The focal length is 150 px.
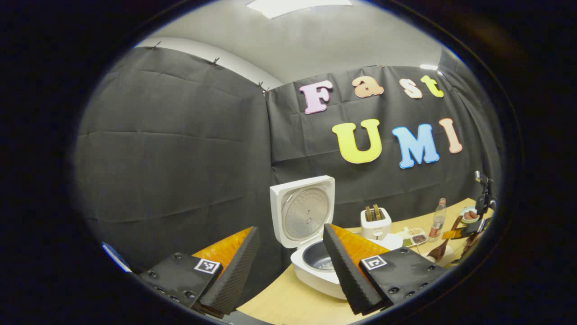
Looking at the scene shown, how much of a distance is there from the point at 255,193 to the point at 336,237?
3.128 ft

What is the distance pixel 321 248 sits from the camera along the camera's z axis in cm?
47.3

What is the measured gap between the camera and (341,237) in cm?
11.0

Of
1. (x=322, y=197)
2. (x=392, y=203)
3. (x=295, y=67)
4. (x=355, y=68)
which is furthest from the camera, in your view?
(x=295, y=67)

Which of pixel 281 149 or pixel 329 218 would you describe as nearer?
pixel 329 218

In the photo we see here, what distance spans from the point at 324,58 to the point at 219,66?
2288 millimetres

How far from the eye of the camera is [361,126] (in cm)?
93.2

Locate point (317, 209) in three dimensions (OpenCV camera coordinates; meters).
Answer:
(0.109, 0.193, 0.507)

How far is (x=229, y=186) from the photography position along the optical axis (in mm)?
826

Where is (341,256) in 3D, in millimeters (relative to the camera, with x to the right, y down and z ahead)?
(38, 76, 80)

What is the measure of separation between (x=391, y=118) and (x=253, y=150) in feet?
3.589

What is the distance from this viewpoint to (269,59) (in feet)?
7.234

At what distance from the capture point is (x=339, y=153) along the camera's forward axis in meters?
0.998

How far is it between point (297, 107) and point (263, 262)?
4.961 ft

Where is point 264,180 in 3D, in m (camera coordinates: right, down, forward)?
(-0.187, 0.144, 1.122)

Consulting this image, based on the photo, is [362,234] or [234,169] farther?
[234,169]

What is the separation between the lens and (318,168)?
105.9 cm

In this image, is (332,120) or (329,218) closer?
(329,218)

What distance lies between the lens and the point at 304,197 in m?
0.459

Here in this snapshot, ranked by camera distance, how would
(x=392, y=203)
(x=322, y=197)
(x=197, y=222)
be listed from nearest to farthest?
(x=322, y=197) → (x=197, y=222) → (x=392, y=203)

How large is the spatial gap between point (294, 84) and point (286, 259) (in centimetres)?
193.8

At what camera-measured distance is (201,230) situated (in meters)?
0.583

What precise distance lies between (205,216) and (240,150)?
552mm
